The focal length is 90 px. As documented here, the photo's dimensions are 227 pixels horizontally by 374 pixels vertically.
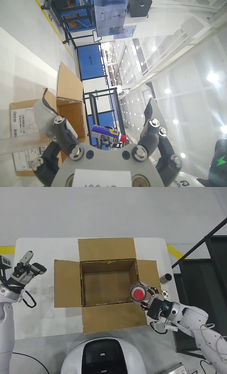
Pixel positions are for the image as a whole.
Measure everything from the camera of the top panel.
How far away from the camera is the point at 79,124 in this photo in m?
0.54

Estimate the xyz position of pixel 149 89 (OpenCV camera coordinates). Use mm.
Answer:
(2523, -323, 5181)

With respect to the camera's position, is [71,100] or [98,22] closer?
[71,100]

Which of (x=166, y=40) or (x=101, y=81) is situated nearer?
(x=101, y=81)

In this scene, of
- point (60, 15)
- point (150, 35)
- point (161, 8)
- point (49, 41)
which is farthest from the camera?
point (150, 35)

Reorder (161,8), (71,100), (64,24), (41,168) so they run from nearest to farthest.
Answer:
(41,168), (71,100), (64,24), (161,8)

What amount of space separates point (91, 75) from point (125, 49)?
9.213 feet

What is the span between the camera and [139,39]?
13.932 ft

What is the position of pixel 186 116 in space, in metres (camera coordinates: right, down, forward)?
(3.830, 1.050, 3.932)

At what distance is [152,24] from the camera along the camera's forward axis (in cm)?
326.5

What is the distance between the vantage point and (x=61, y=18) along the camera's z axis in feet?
6.85

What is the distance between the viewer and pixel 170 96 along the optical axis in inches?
165.19

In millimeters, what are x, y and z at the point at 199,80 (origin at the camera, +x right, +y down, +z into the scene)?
(4449, -730, 3815)

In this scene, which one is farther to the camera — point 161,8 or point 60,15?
point 161,8

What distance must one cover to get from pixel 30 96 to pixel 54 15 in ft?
9.19

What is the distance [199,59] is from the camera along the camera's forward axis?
12.402ft

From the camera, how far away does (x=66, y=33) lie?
8.285 ft

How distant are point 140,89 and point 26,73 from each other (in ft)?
18.82

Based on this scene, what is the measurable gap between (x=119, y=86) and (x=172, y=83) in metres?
2.68

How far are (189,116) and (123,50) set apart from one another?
4.74 meters

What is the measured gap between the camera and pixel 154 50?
4288mm

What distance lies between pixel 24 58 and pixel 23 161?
0.38 metres

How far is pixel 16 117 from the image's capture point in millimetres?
228
